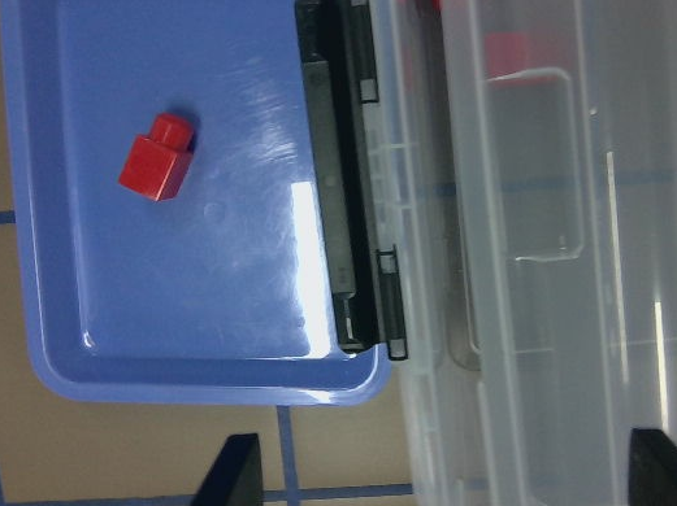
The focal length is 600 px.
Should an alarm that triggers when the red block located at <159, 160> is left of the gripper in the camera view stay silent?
no

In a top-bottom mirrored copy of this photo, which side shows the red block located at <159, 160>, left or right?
left

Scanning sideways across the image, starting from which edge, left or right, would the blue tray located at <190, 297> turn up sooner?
left

